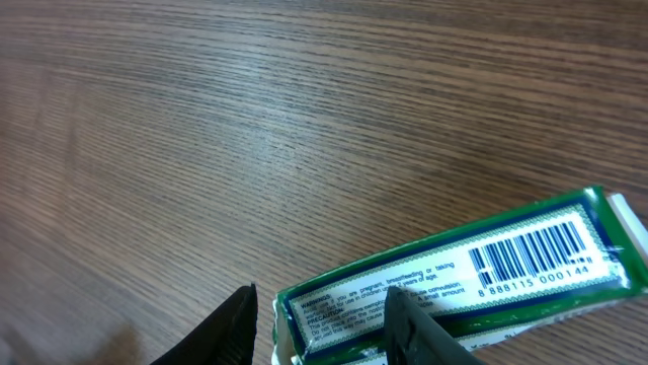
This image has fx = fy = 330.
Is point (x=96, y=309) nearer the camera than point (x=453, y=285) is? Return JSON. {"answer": false}
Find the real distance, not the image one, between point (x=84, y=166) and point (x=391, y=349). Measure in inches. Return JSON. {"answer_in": 7.6}
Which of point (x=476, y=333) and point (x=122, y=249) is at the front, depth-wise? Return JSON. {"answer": "point (x=476, y=333)"}
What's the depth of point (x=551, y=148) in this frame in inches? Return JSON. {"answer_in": 4.0}
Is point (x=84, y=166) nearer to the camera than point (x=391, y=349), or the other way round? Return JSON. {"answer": "point (x=391, y=349)"}
